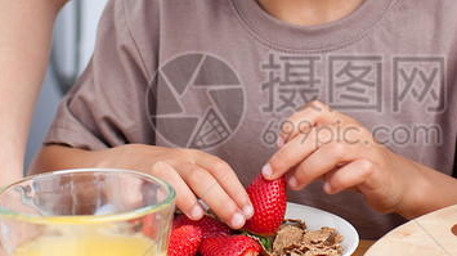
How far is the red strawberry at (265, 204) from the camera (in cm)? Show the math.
Endpoints: (261, 173), (257, 235)
Real span: about 5.0 cm
Apparent span = sqrt((261 - 257)^2 + (235 - 173)^2) = 62 px
Focal length: about 1130 px
Depth = focal length * real span / apparent span = 1130 * 5.0 / 62 = 91.1 cm
